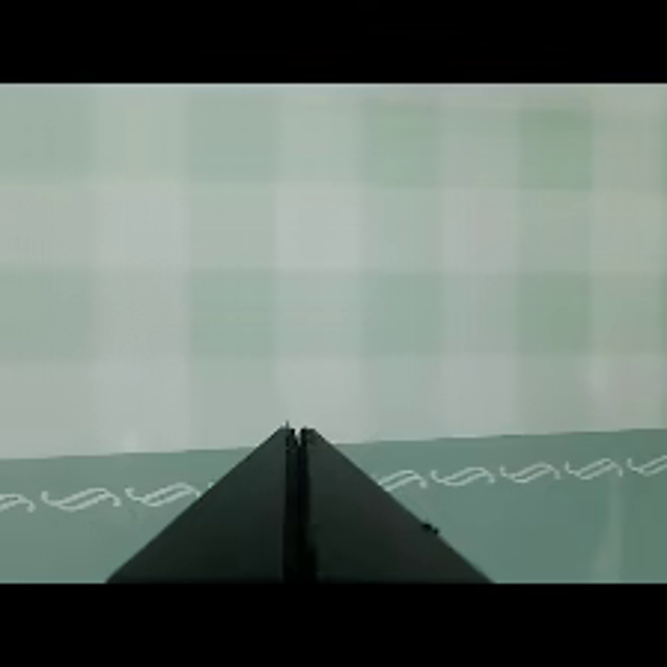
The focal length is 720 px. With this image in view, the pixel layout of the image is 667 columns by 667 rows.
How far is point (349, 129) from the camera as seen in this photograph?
12.91 inches

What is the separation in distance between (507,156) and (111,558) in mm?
260

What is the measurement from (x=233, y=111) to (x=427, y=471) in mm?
187

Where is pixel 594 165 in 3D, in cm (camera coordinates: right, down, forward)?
(14.0, -8.9, 35.4)

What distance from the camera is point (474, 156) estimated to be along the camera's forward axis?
341 mm

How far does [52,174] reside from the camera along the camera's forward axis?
300 mm

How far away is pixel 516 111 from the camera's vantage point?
1.133 ft

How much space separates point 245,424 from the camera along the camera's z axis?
1.047 feet

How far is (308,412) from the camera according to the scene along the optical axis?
12.80 inches

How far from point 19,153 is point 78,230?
39 mm

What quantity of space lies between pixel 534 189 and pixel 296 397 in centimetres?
15.4

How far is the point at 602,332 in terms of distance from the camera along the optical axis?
14.00 inches

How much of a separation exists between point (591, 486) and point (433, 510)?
0.274 feet

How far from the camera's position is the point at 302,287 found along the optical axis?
0.324 metres

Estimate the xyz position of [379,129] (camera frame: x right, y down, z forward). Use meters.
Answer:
(0.032, -0.100, 0.331)

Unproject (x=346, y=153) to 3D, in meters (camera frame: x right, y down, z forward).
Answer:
(0.017, -0.088, 0.328)

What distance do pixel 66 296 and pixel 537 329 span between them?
219 mm

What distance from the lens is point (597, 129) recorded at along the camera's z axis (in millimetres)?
355
